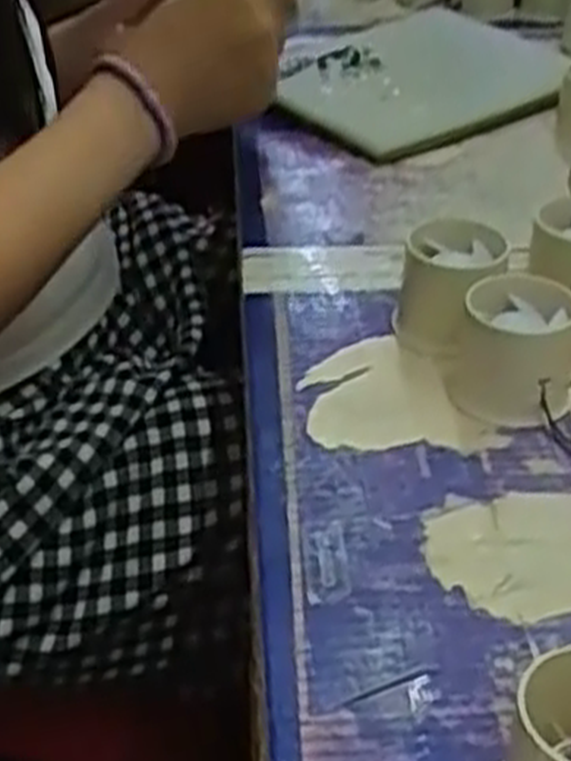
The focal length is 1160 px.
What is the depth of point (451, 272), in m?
0.553
